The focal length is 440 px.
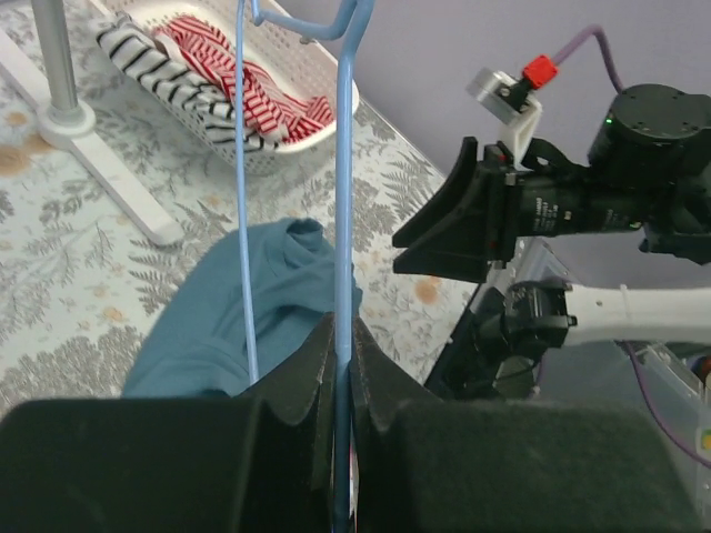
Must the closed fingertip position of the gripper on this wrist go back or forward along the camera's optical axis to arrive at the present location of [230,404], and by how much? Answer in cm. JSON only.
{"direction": "back", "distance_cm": 11.6}

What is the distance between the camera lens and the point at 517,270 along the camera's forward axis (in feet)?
2.469

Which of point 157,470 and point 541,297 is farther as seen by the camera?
point 541,297

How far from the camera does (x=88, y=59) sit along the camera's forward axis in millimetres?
553

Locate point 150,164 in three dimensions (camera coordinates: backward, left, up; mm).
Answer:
(-526, 239, 128)

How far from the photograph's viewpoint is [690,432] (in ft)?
2.543

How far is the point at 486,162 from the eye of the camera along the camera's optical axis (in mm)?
333

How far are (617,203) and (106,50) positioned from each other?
20.18 inches

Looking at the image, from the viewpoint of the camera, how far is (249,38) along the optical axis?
26.62 inches

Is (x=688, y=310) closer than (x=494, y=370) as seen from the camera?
Yes

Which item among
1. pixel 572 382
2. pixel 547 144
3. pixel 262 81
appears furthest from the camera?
pixel 572 382

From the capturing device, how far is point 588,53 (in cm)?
60.5

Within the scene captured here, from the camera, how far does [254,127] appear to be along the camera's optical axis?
19.01 inches

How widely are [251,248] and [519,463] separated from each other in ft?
1.604

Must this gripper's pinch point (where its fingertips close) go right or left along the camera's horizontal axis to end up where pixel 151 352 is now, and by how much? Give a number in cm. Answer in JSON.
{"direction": "left", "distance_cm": 18.9}

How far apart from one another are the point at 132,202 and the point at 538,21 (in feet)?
1.947

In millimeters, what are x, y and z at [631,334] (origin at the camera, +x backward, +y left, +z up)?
(-490, -324, -73)

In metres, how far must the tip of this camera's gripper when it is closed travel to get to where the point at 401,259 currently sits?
0.239

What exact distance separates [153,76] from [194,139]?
0.118 metres

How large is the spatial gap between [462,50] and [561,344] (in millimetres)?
474

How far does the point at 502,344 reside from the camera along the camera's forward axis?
1.917ft

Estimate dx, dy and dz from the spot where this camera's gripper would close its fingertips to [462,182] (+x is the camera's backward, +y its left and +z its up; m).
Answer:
(-0.240, -0.105, 0.097)

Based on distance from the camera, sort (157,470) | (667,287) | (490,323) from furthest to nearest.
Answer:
(667,287) > (490,323) > (157,470)

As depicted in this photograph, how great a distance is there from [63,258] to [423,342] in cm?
43.7

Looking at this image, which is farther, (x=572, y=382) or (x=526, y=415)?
(x=572, y=382)

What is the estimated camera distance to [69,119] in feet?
1.532

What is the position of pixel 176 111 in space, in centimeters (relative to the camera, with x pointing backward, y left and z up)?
(-49.9, 19.7, 18.3)
